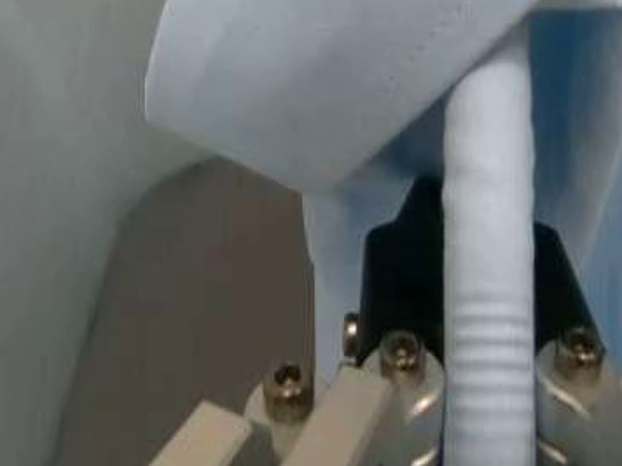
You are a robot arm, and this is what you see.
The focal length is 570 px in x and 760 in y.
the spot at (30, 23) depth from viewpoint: 70cm.
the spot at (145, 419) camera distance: 64cm.
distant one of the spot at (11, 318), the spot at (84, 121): The spot at (84, 121).
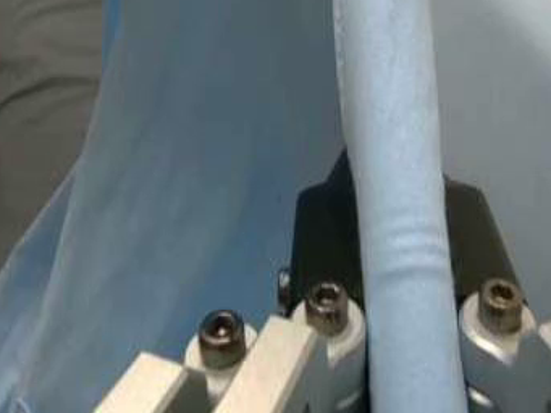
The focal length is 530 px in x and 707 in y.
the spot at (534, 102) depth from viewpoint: 64cm.
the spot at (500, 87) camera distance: 69cm.
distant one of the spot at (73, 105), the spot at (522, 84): The spot at (73, 105).
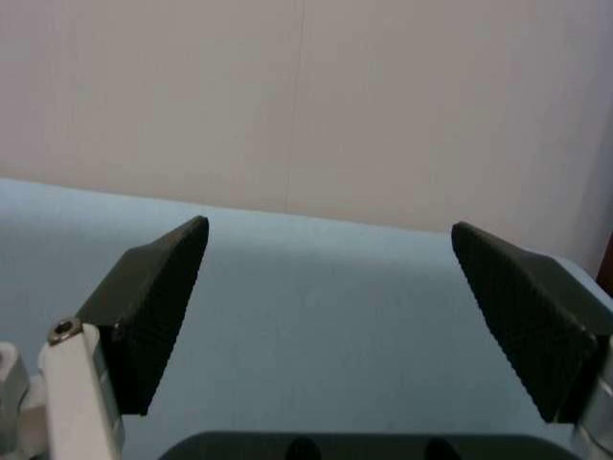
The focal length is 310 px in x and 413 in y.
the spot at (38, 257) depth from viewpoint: 49cm.
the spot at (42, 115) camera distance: 54cm.
